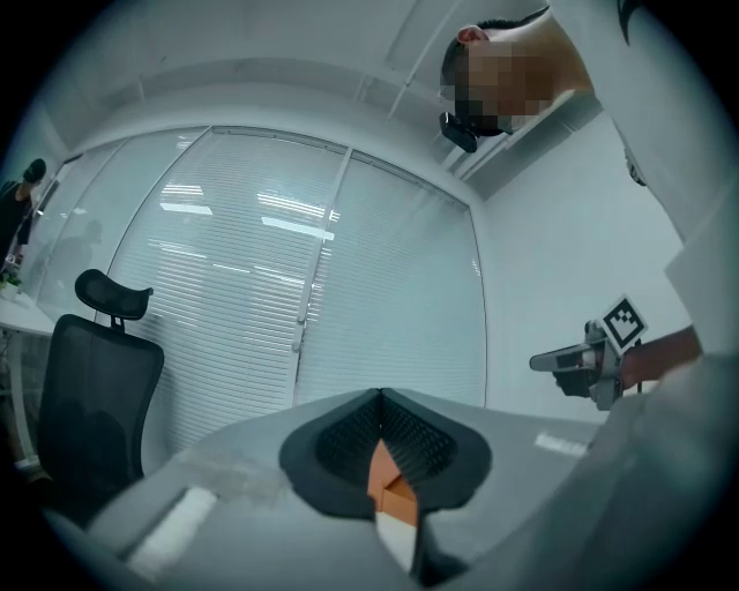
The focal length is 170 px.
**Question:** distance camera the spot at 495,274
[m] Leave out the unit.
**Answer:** 1.110

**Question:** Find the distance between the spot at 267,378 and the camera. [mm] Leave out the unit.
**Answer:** 551

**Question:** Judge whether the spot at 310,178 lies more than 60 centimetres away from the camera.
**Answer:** Yes

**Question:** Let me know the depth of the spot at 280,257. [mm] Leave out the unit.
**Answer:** 662

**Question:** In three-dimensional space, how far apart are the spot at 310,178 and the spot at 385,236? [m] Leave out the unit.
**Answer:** 0.511

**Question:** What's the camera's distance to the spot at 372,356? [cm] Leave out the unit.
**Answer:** 70.0

